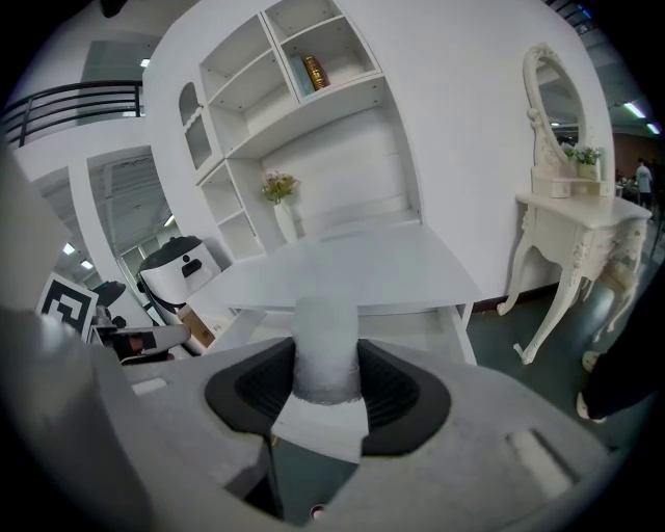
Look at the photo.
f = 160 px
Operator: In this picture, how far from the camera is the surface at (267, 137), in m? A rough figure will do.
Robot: Close to 0.55 m.
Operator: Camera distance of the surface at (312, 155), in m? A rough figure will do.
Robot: It's about 0.69 m away.
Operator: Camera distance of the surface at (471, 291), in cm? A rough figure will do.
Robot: It's about 19 cm away.
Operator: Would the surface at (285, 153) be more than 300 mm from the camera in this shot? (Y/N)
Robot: Y
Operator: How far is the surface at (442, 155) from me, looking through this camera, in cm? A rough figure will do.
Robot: Maybe 52 cm.
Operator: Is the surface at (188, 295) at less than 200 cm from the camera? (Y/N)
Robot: Y
